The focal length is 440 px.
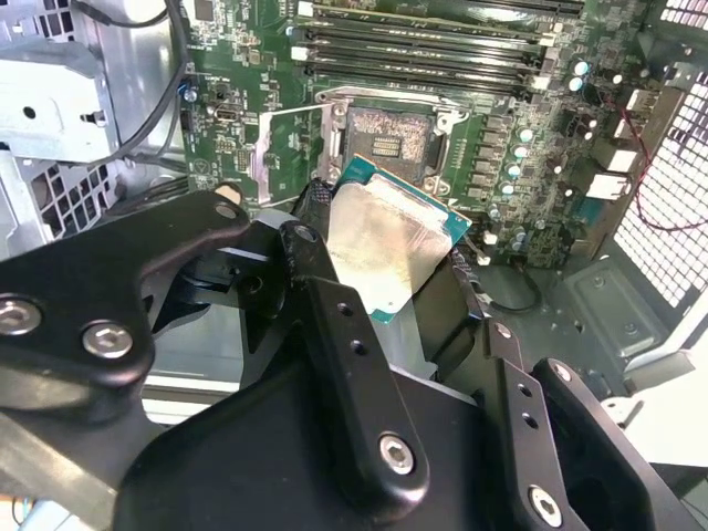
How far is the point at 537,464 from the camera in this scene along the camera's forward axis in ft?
0.241

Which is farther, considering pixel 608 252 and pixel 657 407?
pixel 608 252

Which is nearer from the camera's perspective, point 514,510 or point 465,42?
point 514,510

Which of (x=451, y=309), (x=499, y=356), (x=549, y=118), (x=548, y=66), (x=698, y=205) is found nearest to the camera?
(x=499, y=356)

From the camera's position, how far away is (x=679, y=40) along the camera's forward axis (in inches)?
9.32

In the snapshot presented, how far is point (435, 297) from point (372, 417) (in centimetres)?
8.1

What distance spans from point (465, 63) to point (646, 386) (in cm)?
21.4

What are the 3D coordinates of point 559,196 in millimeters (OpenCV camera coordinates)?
(155, -50, 327)

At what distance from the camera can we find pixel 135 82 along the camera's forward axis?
0.299 meters

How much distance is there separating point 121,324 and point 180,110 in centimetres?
27.0

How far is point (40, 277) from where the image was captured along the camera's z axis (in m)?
0.066

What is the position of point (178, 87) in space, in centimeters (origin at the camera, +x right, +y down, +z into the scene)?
(-11.2, -11.4, 28.3)

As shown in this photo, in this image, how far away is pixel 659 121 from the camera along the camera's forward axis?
0.266 metres

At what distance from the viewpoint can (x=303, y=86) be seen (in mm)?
286

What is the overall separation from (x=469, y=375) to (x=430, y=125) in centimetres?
22.6

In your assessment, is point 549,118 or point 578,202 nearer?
point 549,118

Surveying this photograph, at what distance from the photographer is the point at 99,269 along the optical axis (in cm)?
7.2

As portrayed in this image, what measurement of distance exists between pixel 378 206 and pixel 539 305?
23.9cm

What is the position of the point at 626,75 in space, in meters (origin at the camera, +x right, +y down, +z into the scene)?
(0.173, -0.119, 0.274)

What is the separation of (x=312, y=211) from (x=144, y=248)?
0.061 metres

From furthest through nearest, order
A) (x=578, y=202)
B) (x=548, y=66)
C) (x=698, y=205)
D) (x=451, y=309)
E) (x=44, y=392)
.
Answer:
(x=578, y=202) > (x=548, y=66) > (x=698, y=205) > (x=451, y=309) > (x=44, y=392)

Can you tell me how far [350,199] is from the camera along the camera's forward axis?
13.3cm

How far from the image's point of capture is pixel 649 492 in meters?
0.082
